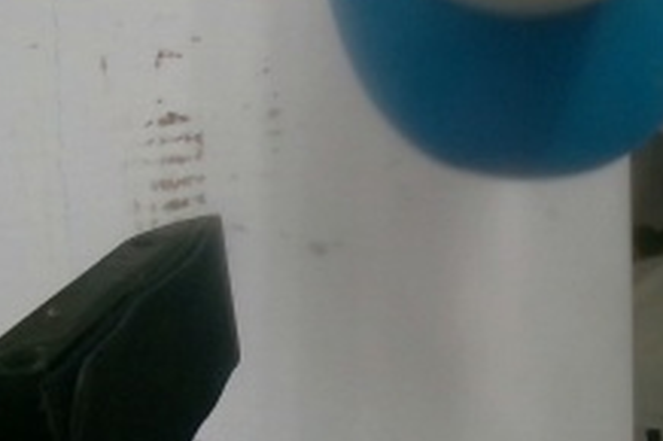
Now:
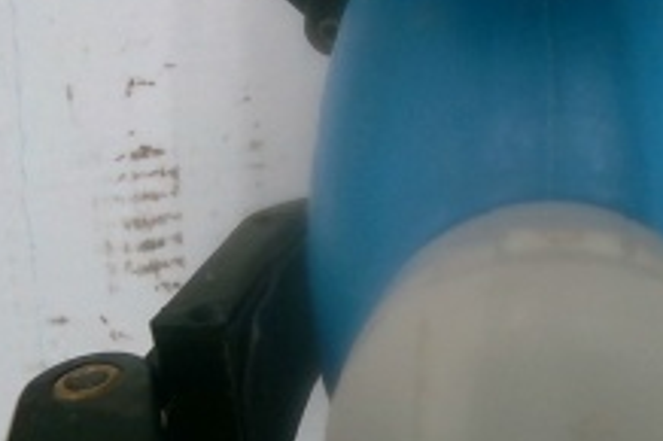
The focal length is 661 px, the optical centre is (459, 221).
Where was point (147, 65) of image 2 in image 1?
[175, 38]
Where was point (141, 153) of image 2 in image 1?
[168, 119]
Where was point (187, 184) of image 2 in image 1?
[209, 148]
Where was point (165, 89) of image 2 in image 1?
[191, 61]
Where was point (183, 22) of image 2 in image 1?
out of view
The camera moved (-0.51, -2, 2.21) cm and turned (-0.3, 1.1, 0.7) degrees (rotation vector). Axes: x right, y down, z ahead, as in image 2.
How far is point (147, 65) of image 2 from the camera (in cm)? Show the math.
In image 1: (175, 38)
Lens distortion: small
Corrected for the turn = (175, 38) rotated by (0.3, -1.1, -0.7) degrees = (157, 36)
Disparity in y = 36 − 65 = -29 px
Pixels from centre = 36 − 221 = -185 px
Depth = (focal length × move down − pixels from centre × move ahead) / disparity = (661 × (-2) − (-185) × 2.21) / (-29) = (-1322 − (-408.85)) / (-29) = -913.15 / (-29) = 31.5 cm
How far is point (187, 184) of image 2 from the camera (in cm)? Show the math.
In image 1: (209, 148)
Lens distortion: small
Corrected for the turn = (209, 148) rotated by (0.3, -1.1, -0.7) degrees = (193, 147)
Disparity in y = 147 − 184 = -37 px
Pixels from centre = 147 − 221 = -74 px
Depth = (focal length × move down − pixels from centre × move ahead) / disparity = (661 × (-2) − (-74) × 2.21) / (-37) = (-1322 − (-163.54)) / (-37) = -1158.46 / (-37) = 31.3 cm
